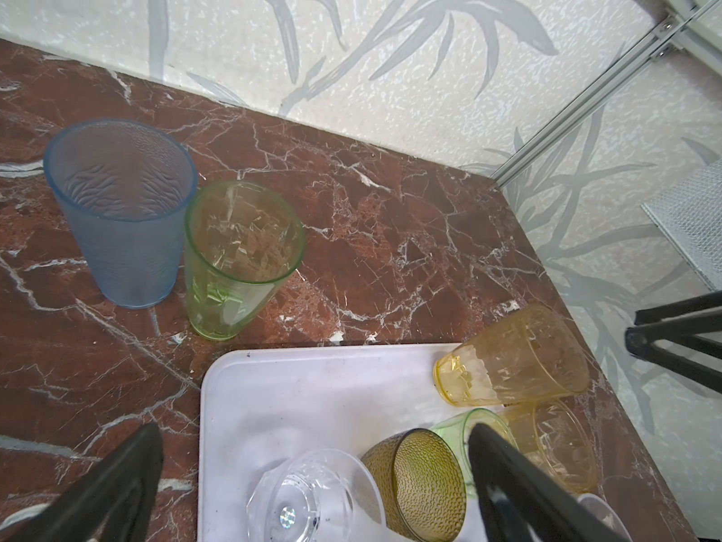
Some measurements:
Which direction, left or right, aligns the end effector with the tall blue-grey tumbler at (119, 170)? Left.
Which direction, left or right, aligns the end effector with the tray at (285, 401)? Left.
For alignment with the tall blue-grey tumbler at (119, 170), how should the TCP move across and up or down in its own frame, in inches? Left: 6.1 inches / up: 1.8 inches.
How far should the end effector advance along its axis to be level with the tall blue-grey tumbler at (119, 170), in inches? 7.2 inches.
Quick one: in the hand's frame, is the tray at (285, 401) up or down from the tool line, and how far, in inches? Down: 6.2 inches.
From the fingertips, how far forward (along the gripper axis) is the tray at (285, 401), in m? 0.152 meters.
